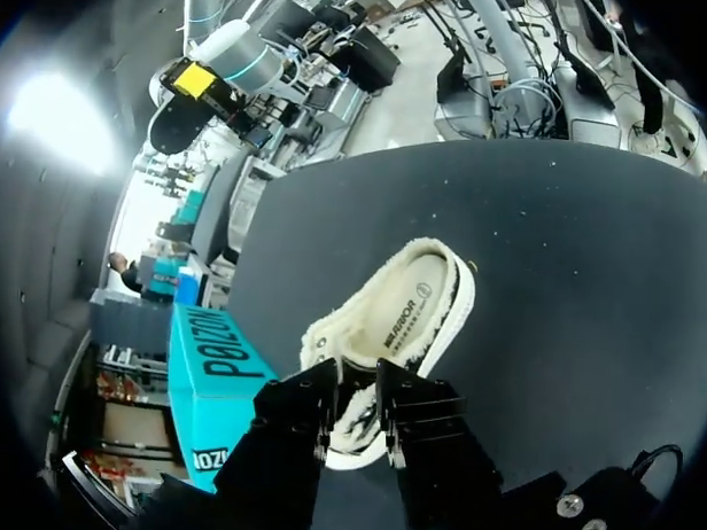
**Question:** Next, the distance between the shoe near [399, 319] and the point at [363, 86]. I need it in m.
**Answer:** ~2.257m

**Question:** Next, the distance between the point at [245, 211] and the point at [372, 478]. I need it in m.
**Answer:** ~2.962m

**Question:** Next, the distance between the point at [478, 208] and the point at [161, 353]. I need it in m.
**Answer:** ~1.891m

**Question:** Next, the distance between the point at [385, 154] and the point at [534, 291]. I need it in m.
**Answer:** ~0.273m

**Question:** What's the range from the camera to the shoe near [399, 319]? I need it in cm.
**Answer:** ~21.2cm

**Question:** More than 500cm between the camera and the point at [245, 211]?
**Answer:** no

